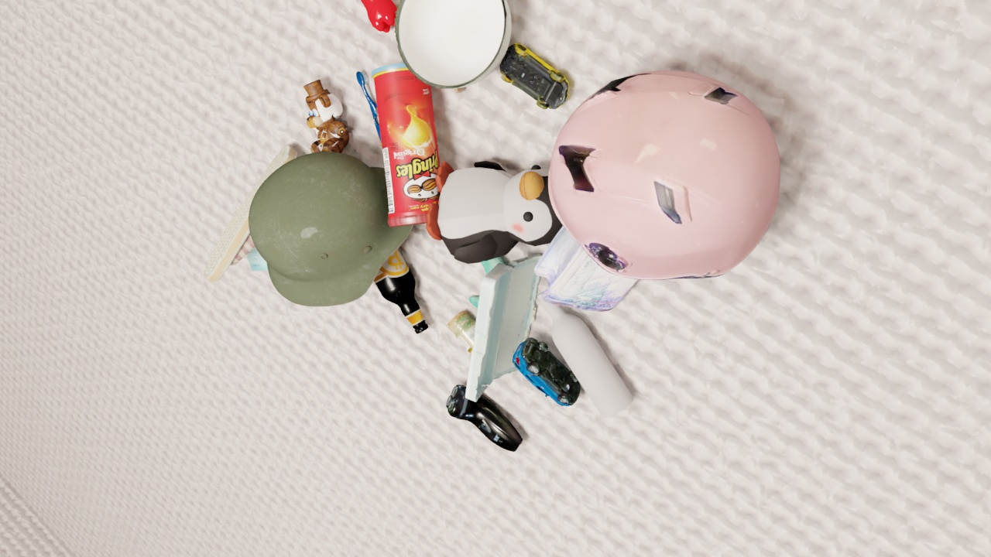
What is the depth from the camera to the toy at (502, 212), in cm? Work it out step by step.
Edge pixels: (426, 225), (561, 225)
True size across the view ≈ 18.2 cm
Apparent size = 561 - 426 = 135 px
Focal length ≈ 710 px
Depth = focal length × true size / apparent size = 710 × 18.2 / 135 = 95.7 cm
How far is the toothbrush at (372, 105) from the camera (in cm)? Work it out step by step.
Edge pixels: (357, 71), (380, 133)
True size across the view ≈ 10.0 cm
Apparent size = √((380 - 357)² + (133 - 71)²) = 66 px
Depth = focal length × true size / apparent size = 710 × 10.0 / 66 = 107.6 cm
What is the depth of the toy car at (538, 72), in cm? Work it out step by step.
Edge pixels: (504, 55), (565, 100)
True size across the view ≈ 9.7 cm
Apparent size = √((565 - 504)² + (100 - 55)²) = 76 px
Depth = focal length × true size / apparent size = 710 × 9.7 / 76 = 90.6 cm
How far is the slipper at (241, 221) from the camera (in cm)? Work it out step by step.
Edge pixels: (286, 145), (214, 281)
True size across the view ≈ 25.8 cm
Apparent size = √((286 - 214)² + (281 - 145)²) = 154 px
Depth = focal length × true size / apparent size = 710 × 25.8 / 154 = 118.9 cm
